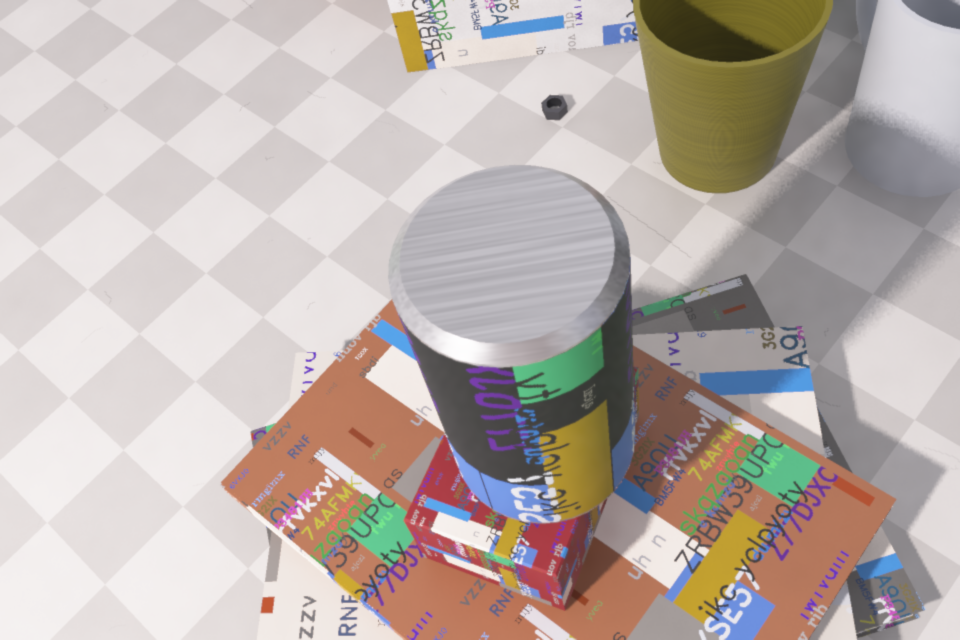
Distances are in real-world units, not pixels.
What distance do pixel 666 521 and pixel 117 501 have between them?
0.26 m

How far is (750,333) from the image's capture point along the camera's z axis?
1.456 ft

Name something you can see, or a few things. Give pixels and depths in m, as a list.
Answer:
- can (523, 335): 0.254 m

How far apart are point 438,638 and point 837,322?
9.31 inches

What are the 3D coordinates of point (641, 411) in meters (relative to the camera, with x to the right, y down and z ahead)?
(0.067, 0.038, 0.419)

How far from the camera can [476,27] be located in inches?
22.44

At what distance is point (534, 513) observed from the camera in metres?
0.34

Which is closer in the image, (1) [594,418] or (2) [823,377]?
(1) [594,418]

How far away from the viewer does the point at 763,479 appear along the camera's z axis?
396 mm

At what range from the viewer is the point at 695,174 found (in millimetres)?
509

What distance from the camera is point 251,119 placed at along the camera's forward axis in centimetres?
59.6

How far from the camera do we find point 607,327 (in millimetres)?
262

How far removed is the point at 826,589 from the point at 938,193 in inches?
9.03

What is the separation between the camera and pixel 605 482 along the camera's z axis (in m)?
0.34

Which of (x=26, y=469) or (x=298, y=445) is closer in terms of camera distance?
(x=298, y=445)

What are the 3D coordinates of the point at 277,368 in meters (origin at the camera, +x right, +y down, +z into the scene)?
(-0.101, 0.024, 0.501)

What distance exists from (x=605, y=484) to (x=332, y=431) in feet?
0.47

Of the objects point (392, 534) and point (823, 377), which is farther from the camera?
point (823, 377)
